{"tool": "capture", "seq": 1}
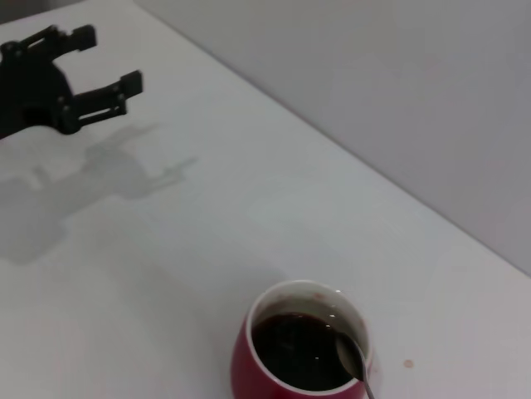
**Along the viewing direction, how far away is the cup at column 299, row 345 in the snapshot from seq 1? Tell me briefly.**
It's 34.5 centimetres away.

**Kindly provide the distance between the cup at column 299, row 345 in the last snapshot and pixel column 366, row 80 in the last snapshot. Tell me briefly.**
I get 25.6 centimetres.

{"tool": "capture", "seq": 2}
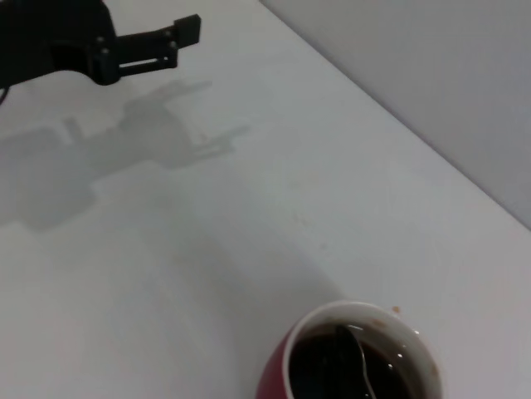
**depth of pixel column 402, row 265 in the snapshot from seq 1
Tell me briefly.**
Somewhere near 46.0 centimetres.

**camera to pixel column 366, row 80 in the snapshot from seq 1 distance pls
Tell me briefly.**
Roughly 47.0 centimetres.

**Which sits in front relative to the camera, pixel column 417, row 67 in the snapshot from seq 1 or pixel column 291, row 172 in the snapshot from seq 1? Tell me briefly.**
Pixel column 417, row 67 in the snapshot from seq 1 is closer to the camera.

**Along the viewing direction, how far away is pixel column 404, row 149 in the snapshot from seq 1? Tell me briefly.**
Depth: 48.9 centimetres.

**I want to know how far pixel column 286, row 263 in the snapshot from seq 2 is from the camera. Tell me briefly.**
The camera is 36.5 centimetres from pixel column 286, row 263 in the snapshot from seq 2.

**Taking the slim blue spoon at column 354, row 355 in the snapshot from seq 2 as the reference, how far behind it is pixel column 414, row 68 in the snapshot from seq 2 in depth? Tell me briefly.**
Pixel column 414, row 68 in the snapshot from seq 2 is 16.2 centimetres farther back.

